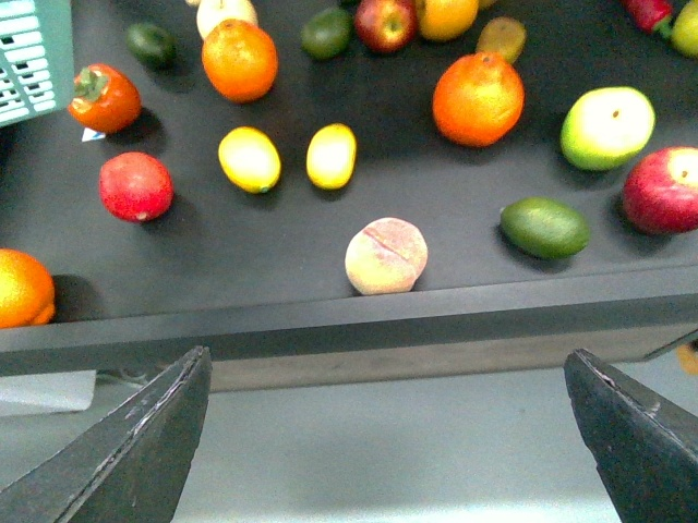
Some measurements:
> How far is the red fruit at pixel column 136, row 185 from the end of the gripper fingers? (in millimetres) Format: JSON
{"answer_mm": 438}
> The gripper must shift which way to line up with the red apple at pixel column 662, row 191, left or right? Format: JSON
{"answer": "right"}
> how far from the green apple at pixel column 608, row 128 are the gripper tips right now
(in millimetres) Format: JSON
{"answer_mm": 431}
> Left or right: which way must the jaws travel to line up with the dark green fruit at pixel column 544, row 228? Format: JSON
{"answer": "right"}
